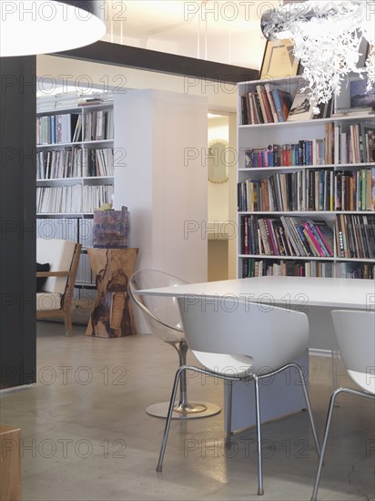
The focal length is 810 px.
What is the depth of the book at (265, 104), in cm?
733.2
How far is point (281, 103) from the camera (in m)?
7.254
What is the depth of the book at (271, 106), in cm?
729.3
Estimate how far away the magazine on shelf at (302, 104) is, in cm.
714.8
